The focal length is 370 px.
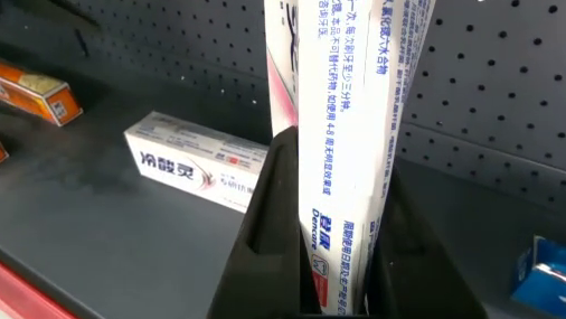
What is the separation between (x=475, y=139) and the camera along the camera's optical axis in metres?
0.37

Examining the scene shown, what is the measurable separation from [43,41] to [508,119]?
0.71 meters

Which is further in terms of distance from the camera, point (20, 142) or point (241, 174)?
point (20, 142)

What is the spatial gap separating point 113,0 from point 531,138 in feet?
1.73

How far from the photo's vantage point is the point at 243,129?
472mm

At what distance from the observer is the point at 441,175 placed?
1.327ft

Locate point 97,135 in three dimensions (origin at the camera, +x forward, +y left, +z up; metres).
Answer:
(0.486, 0.238, 0.030)

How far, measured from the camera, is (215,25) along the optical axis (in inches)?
17.40

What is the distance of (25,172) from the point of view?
17.65 inches

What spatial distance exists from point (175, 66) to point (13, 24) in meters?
0.38

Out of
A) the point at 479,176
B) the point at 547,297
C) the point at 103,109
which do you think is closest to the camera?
the point at 547,297

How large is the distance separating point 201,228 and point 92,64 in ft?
1.29

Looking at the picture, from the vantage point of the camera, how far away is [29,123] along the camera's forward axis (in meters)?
0.51

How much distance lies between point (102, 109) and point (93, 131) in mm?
46

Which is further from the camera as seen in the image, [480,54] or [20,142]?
[20,142]

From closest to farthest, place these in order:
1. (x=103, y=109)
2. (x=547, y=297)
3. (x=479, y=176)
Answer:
1. (x=547, y=297)
2. (x=479, y=176)
3. (x=103, y=109)

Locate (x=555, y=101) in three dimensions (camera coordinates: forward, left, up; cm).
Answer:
(31.4, -24.2, 5.2)

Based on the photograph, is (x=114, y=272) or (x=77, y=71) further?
(x=77, y=71)

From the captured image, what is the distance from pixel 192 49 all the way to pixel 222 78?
5.2 cm

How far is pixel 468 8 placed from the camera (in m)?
0.31

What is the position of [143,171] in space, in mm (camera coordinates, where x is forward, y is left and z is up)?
(426, 158, -14)

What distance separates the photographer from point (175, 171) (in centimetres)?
40.1

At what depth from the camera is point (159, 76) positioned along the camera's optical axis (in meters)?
0.55
